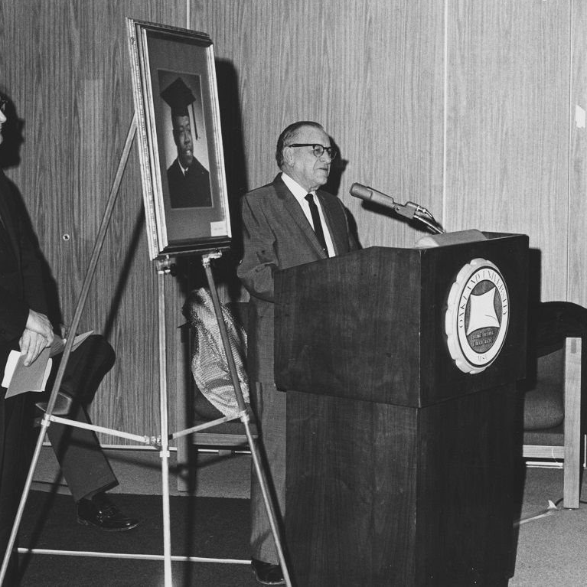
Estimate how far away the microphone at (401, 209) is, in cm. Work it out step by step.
Edges: (350, 188), (444, 231)
Real size across the line of sight: about 32.0 cm
Size in the image = sqrt((444 - 350)^2 + (231 - 188)^2) = 103 px
Focal length: about 990 px
Depth = focal length * real size / size in the image = 990 * 32.0 / 103 = 307.6 cm
